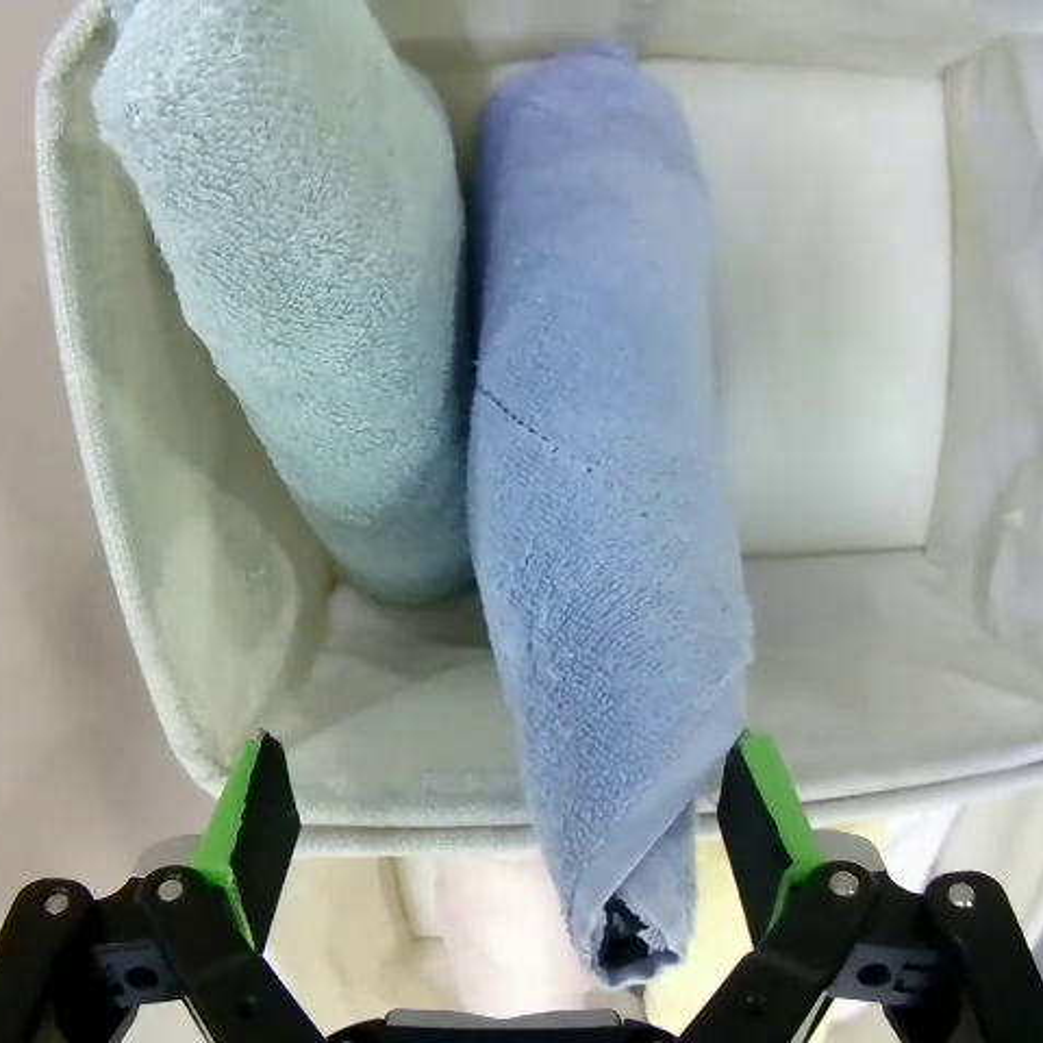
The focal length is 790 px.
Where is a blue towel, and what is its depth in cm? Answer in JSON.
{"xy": [602, 526], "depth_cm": 16.0}
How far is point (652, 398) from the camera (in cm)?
17.1
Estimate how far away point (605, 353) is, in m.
0.173
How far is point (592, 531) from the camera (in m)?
0.161
